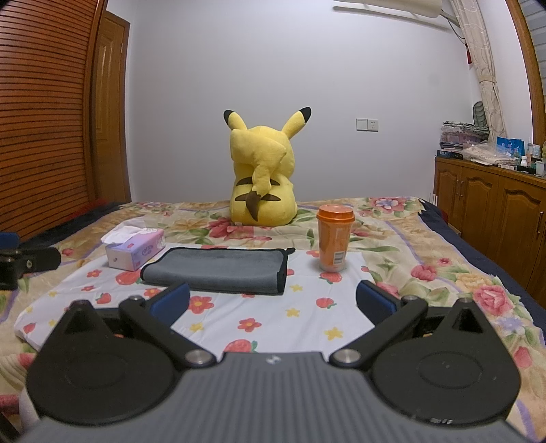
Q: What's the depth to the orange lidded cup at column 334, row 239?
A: 506 mm
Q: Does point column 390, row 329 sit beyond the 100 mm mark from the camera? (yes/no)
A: No
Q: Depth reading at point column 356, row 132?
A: 1692 mm
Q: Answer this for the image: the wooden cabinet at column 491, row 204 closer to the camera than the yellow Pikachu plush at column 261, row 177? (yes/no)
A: No
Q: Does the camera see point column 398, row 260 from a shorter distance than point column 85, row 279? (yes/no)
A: No
